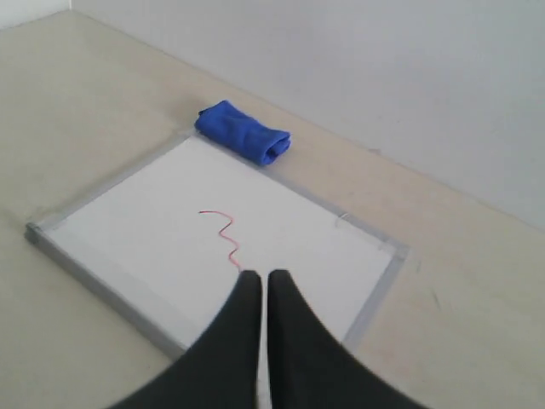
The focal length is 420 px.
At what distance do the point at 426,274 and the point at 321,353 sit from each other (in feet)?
1.696

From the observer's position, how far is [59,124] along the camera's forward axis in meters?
0.691

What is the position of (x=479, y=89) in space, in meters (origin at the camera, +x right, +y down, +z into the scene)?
(0.285, -0.133, 0.580)

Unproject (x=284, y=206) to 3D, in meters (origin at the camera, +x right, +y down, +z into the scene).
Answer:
(0.020, 0.029, 0.611)

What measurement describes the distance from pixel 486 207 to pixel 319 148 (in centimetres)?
27.7

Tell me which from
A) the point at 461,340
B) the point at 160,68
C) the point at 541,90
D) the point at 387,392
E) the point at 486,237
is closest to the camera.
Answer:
the point at 387,392

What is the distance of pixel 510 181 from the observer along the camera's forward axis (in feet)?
2.036

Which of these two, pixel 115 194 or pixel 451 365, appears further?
pixel 115 194

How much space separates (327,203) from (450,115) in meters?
0.222

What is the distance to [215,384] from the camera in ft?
0.211

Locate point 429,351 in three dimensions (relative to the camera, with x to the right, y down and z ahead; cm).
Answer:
(17.6, 18.3, 47.1)

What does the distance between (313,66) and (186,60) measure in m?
0.310

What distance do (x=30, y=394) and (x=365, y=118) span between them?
1.913 feet

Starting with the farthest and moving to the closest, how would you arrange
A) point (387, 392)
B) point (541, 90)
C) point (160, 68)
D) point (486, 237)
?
point (160, 68), point (486, 237), point (541, 90), point (387, 392)

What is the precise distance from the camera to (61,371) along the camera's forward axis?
0.409m

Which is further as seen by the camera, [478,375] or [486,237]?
[486,237]

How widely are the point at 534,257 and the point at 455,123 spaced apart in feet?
0.713

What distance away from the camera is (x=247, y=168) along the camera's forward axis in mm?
665

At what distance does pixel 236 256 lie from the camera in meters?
0.536

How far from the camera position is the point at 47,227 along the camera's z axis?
533 millimetres

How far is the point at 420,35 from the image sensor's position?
1.929ft

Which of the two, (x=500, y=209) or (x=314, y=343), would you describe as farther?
(x=500, y=209)

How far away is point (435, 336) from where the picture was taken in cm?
48.5
